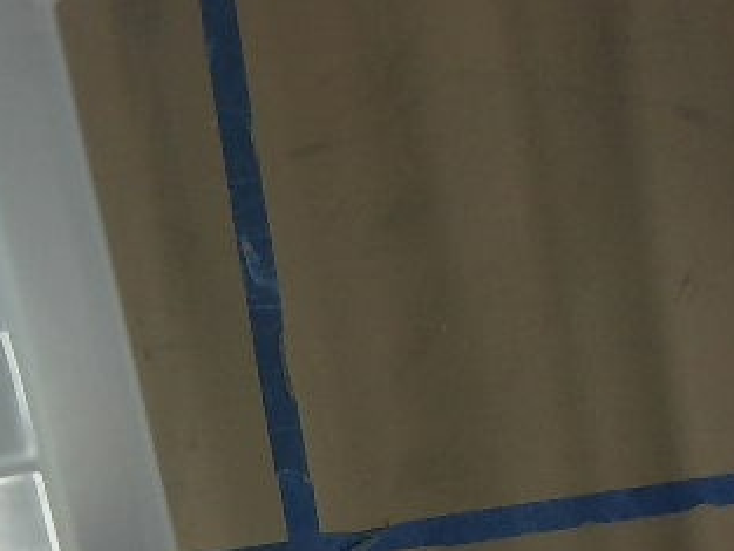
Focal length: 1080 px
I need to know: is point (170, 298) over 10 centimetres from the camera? yes
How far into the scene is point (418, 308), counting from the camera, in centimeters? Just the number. 32.0
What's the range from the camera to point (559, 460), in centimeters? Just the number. 32.7
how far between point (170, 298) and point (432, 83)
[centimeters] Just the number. 9.8
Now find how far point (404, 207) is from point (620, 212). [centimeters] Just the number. 6.3
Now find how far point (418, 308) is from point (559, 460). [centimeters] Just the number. 6.4
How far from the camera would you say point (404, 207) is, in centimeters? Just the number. 31.7
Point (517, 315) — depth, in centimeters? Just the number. 32.2
